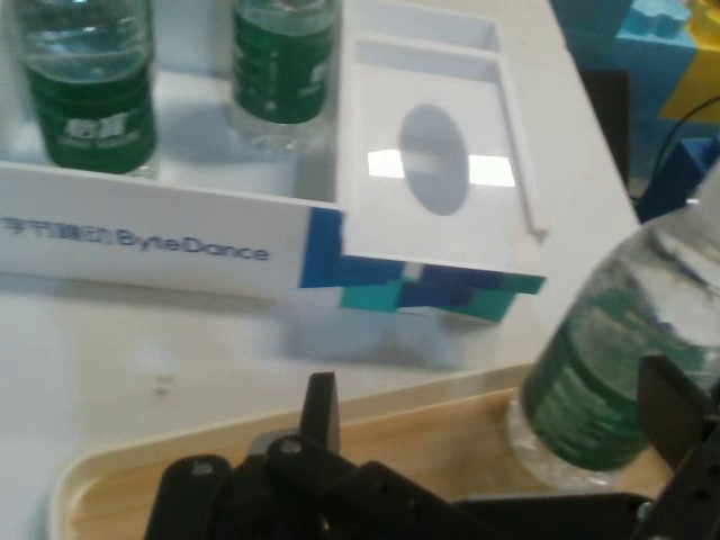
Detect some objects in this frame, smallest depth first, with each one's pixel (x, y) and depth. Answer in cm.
- green labeled water bottle: [573, 423], 28.9 cm
- green labeled water bottle: [87, 63], 31.3 cm
- wooden tray: [458, 450], 34.1 cm
- green labeled water bottle: [284, 48], 38.2 cm

